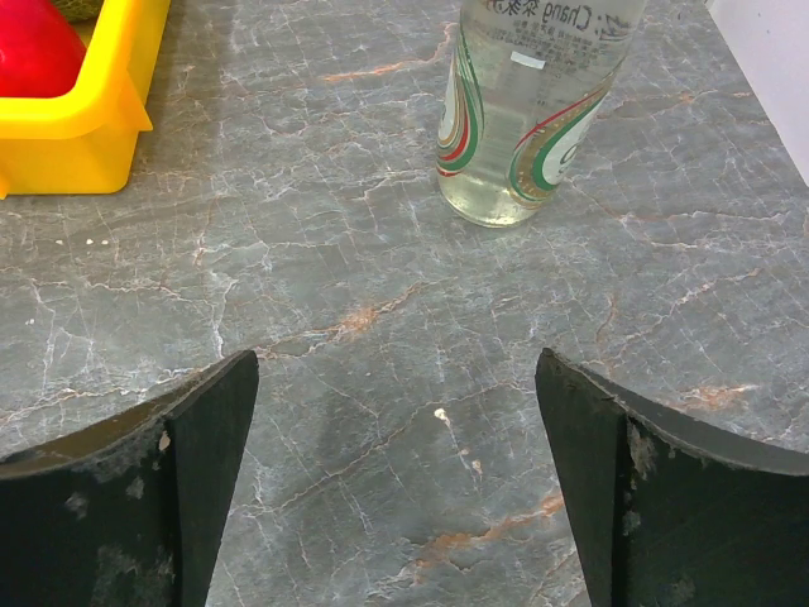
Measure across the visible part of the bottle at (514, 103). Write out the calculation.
Real size: about 6.1 cm
Edge pixels: (446, 91), (593, 118)
Size in pixels = sqrt((593 - 446)^2 + (118 - 91)^2) = 149 px
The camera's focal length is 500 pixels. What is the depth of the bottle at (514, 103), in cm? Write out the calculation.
Depth = focal length * real size / size in pixels = 500 * 6.1 / 149 = 20.5 cm
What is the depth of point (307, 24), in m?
0.33
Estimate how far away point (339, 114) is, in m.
0.29
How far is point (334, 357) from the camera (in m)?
0.22
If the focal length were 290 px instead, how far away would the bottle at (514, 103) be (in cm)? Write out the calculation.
Depth = focal length * real size / size in pixels = 290 * 6.1 / 149 = 11.9 cm
